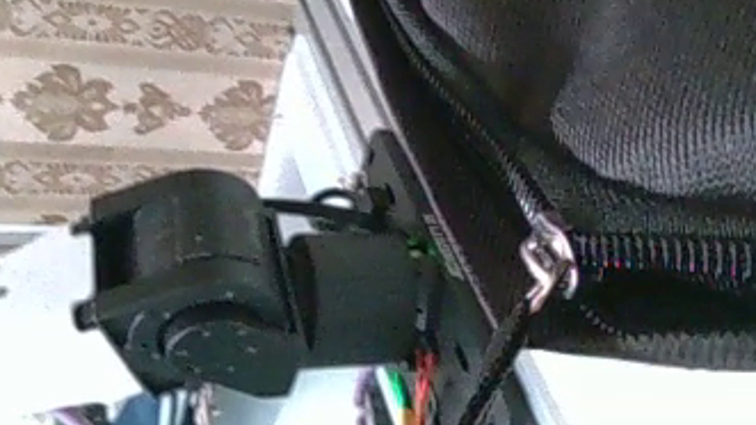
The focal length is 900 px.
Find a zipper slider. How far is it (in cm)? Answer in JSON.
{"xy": [549, 254], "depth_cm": 13.3}
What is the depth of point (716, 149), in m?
0.121
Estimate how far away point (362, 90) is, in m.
0.540
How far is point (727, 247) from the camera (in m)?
0.118
